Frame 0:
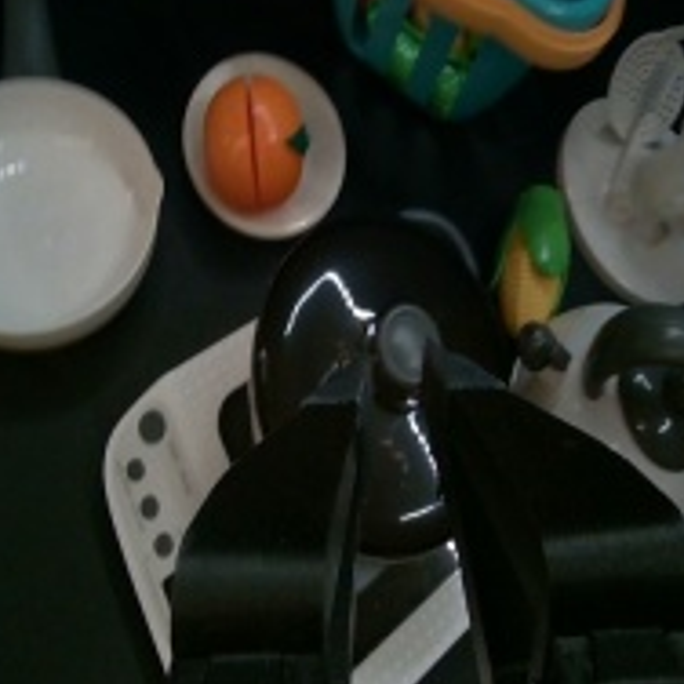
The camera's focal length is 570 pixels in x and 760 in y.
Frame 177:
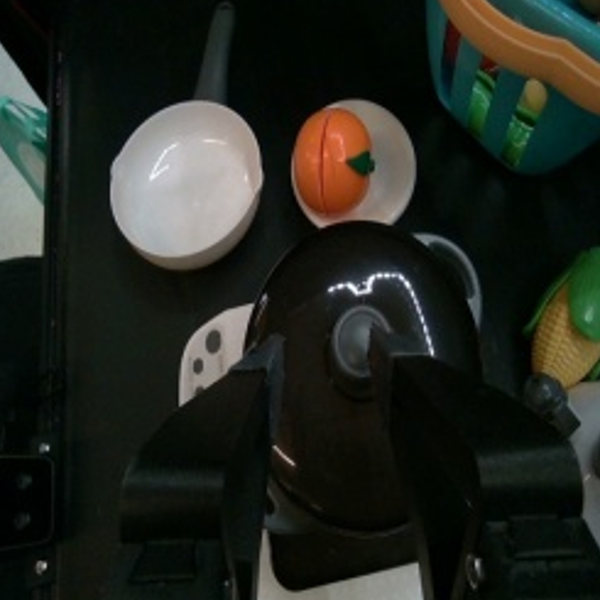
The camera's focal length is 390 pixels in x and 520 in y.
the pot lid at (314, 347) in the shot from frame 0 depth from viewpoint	23.6 centimeters
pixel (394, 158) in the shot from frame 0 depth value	39.6 centimeters
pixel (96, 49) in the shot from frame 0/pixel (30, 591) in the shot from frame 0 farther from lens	Pixel (96, 49) in the shot from frame 0
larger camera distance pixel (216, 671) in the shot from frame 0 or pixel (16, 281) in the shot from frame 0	Pixel (16, 281) in the shot from frame 0
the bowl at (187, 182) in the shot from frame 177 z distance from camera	33.2 centimeters
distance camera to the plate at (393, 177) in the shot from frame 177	31.4 centimeters
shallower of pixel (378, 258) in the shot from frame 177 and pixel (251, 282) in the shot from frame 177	Pixel (378, 258) in the shot from frame 177
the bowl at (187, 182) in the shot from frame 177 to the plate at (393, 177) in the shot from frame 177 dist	17.4 centimeters
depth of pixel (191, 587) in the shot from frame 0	7.3 centimeters
